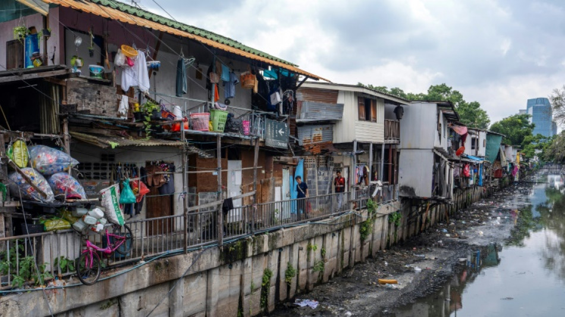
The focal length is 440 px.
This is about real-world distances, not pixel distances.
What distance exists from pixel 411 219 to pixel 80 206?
21.6m

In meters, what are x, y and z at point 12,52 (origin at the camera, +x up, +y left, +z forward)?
(2.76, 7.05, 11.59)

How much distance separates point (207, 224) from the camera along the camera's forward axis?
13680 millimetres

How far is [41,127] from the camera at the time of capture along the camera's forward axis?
9.65 meters

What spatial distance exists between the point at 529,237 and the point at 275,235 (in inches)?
870

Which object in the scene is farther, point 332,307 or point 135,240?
point 332,307

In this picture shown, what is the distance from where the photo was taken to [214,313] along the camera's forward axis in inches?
468

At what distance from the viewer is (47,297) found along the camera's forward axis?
25.9ft

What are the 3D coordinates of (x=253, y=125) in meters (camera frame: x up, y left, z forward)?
(1.17, 1.04, 15.95)

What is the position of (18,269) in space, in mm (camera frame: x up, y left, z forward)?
(-1941, 4627, 7789)

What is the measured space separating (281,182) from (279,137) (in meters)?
3.25

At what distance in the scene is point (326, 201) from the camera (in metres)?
18.0

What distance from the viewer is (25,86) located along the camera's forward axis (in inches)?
377

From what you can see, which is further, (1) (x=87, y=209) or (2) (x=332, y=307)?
(2) (x=332, y=307)

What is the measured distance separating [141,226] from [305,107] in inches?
515

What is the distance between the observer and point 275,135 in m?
16.9

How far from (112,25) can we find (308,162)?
12181mm

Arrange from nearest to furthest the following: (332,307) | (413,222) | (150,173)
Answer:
(150,173) < (332,307) < (413,222)

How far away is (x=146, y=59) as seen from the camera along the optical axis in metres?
12.2

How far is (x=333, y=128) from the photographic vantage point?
22250mm

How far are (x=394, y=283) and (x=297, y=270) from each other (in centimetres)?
444

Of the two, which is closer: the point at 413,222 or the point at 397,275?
the point at 397,275

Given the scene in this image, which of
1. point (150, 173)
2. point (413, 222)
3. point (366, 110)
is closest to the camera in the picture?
point (150, 173)
